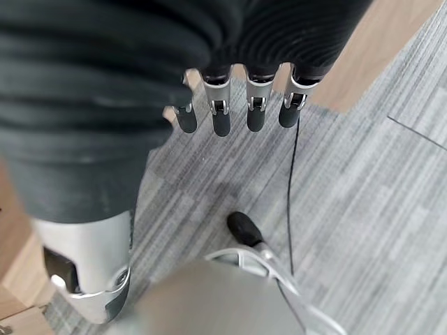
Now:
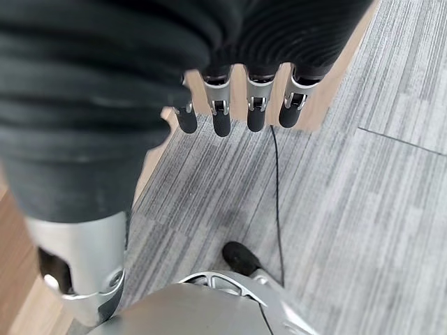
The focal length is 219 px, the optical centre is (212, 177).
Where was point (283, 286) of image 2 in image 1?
[280, 260]
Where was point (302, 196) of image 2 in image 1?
[314, 178]
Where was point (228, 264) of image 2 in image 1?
[231, 232]
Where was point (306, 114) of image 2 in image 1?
[340, 94]
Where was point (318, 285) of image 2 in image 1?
[312, 263]
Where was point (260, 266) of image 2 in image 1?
[262, 240]
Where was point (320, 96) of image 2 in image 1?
[360, 77]
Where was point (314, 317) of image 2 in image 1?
[303, 291]
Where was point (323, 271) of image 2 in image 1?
[320, 252]
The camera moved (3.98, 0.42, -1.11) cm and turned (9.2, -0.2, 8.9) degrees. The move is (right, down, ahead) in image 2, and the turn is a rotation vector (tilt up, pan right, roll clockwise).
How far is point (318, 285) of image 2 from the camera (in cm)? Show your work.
In image 1: (312, 263)
Lens distortion: small
Without the rotation = (312, 263) rotated by (-9.2, 0.2, -8.9) degrees = (336, 288)
Parallax in x = 336 - 318 = 18 px
Pixels from centre = 336 - 212 = 124 px
Depth = (focal length * move right - pixels from centre * move ahead) / parallax = (219 * 3.98 - 124 * (-1.11)) / 18 = (871.62 - (-137.64)) / 18 = 1009.26 / 18 = 56.1 cm
